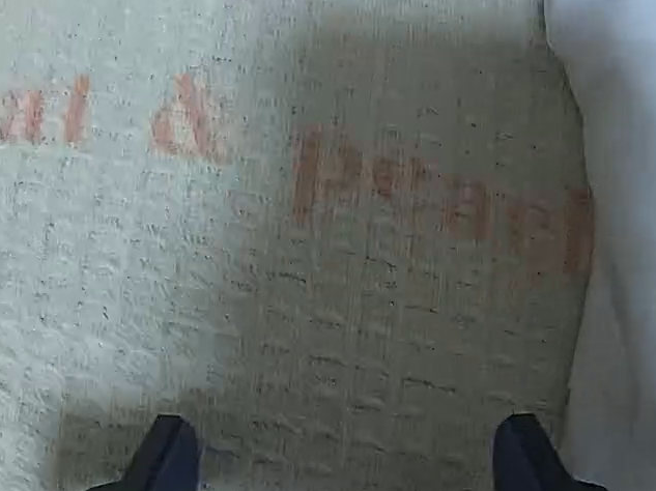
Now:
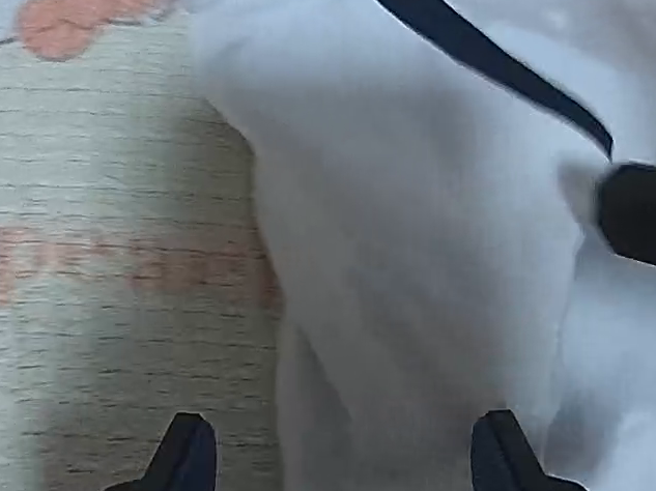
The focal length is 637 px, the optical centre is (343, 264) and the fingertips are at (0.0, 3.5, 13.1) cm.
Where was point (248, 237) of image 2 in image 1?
[563, 196]
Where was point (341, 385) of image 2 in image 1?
[638, 367]
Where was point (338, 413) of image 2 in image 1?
[630, 393]
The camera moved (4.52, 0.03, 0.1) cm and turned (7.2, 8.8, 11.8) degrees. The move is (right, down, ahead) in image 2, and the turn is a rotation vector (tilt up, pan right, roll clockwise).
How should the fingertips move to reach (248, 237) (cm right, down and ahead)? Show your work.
Same point in image 1: (563, 196)
Lens distortion: small
With the camera's turn undone = (563, 196) rotated by (-7.2, -8.8, -11.8) degrees = (448, 245)
Disparity in x = 448 − 248 = 200 px
Pixels from centre = 448 − 343 = 105 px
Depth = (focal length × move right − pixels from centre × move ahead) / disparity = (637 × 4.52 − 105 × 0.1) / 200 = (2879.24 − 10.5) / 200 = 2868.74 / 200 = 14.3 cm
Right of the camera = (x − centre x) × depth / focal length = (248 − 343) × 14.3 / 637 = -2.1 cm
Down from the camera = (y − centre y) × depth / focal length = (237 − 264) × 14.3 / 637 = -0.6 cm
From the fingertips = (right, down, depth) − fingertips = (-2.1, -0.6, 14.3) − (0.0, 3.5, 13.1) = (-2.1, -4.1, 1.2) cm
Would the fingertips close on that exact spot? no
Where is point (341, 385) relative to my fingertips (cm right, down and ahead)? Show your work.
Same point in image 1: (638, 367)
Lens distortion: too large to triangulate
Depth ≈ 12.4 cm
Right of the camera = (x − centre x) × depth / focal length = (341 − 343) × 12.4 / 637 = 0.0 cm
Down from the camera = (y − centre y) × depth / focal length = (385 − 264) × 12.4 / 637 = 2.4 cm
From the fingertips = (right, down, depth) − fingertips = (0.0, 2.4, 12.4) − (0.0, 3.5, 13.1) = (0.0, -1.1, -0.7) cm
Would the fingertips close on that exact spot? maybe
